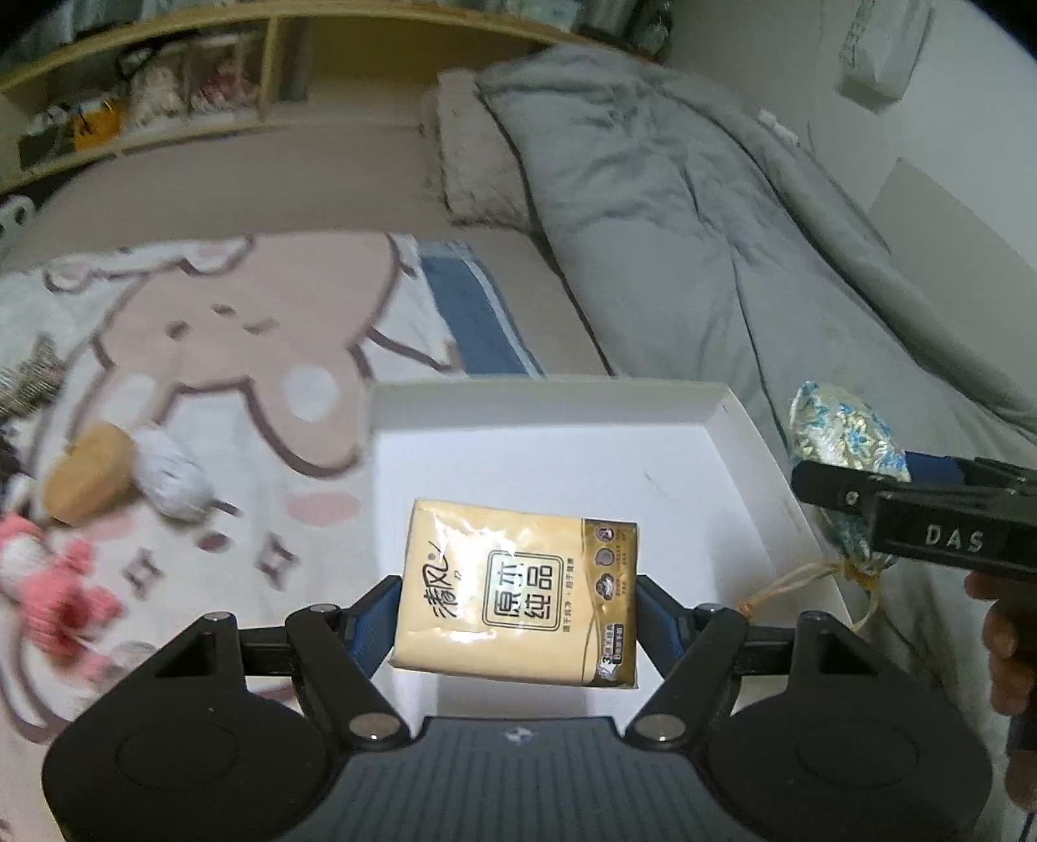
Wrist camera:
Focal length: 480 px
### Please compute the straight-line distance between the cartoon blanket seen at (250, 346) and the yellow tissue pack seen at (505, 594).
~36.9 centimeters

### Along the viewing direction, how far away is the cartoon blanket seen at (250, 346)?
~37.1 centimeters

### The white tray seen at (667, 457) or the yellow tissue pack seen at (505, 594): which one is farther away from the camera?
the white tray

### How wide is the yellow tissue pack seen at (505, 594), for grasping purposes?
~6.3 centimeters

